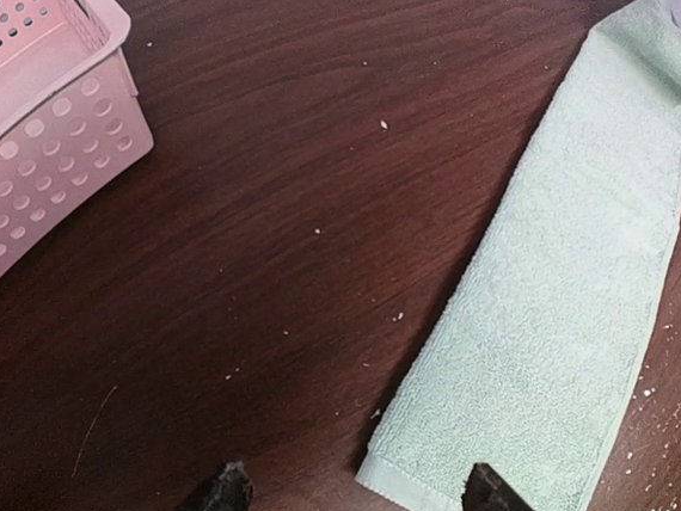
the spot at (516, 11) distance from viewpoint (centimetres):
29.3
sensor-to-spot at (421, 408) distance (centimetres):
17.1
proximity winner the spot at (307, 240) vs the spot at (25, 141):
spot at (25, 141)
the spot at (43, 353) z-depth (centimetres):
16.6
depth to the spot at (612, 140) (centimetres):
24.2
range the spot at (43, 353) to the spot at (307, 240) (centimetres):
15.4
